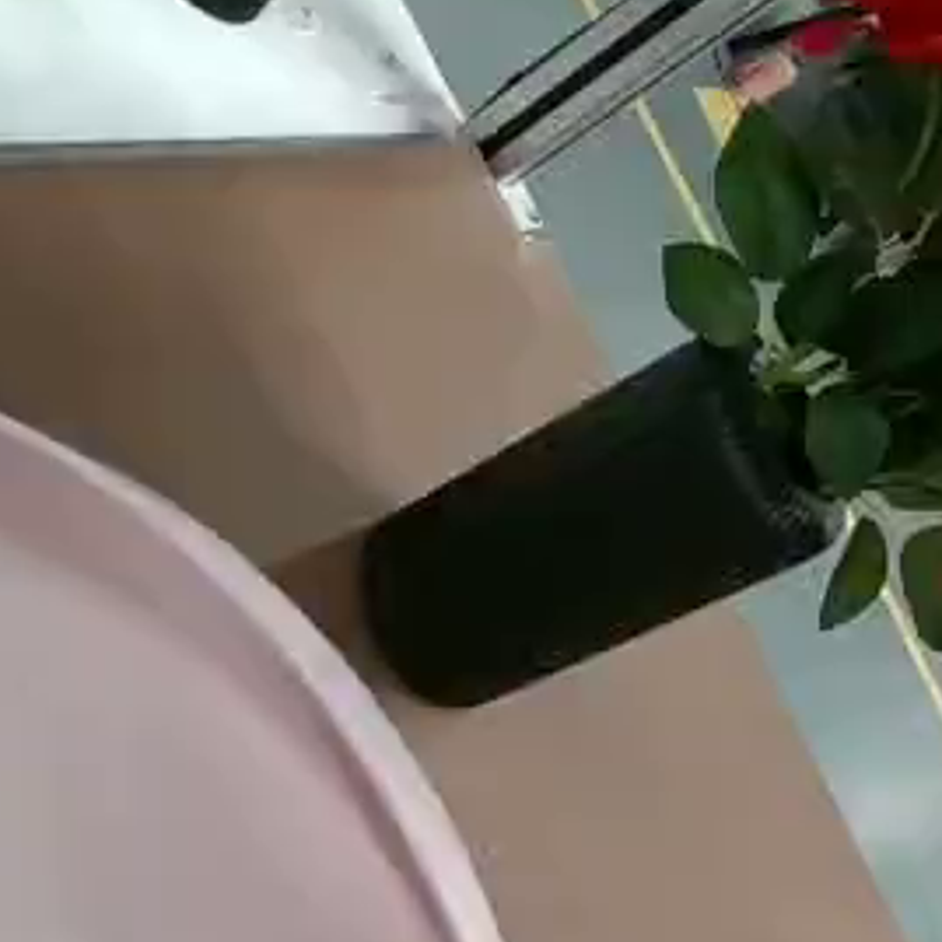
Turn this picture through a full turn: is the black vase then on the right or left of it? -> Right.
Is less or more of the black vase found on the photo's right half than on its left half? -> More.
